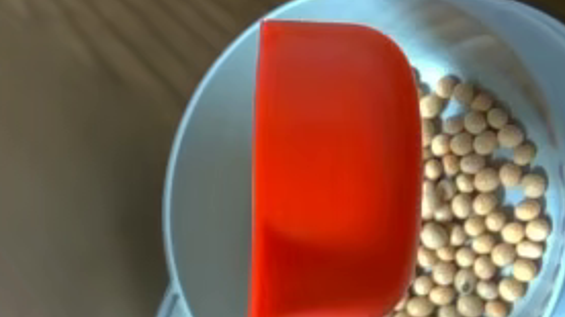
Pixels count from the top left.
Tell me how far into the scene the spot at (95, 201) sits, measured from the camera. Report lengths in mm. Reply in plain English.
Somewhere near 354 mm.
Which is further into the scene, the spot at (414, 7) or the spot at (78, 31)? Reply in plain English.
The spot at (78, 31) sits farther back.
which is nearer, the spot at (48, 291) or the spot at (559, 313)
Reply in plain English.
It looks like the spot at (559, 313) is nearer.
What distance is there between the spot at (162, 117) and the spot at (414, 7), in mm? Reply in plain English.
roughly 182 mm
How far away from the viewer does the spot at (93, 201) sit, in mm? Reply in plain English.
Somewhere near 354 mm.
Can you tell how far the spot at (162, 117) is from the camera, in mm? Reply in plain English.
Approximately 330 mm.
